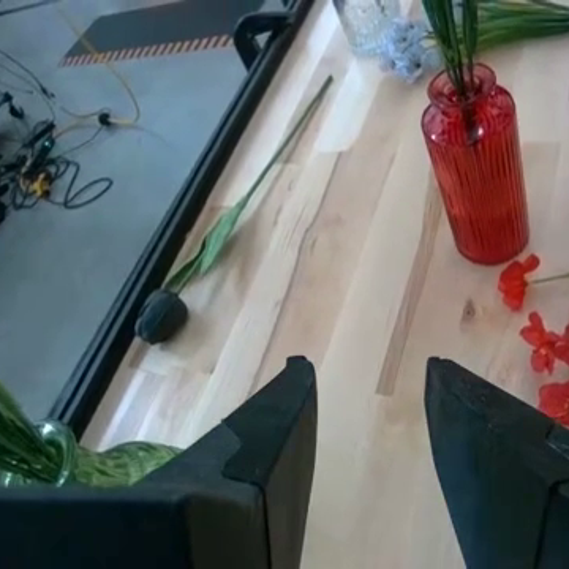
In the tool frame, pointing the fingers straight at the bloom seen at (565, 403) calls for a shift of 4.2 inches to the right and 3.2 inches down.
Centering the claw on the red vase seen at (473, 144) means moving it 2.6 inches to the right and 1.4 inches up.
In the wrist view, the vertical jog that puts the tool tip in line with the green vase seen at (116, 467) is 4.7 inches down.
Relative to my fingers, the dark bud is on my left.
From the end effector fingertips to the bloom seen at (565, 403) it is 7.0 inches.
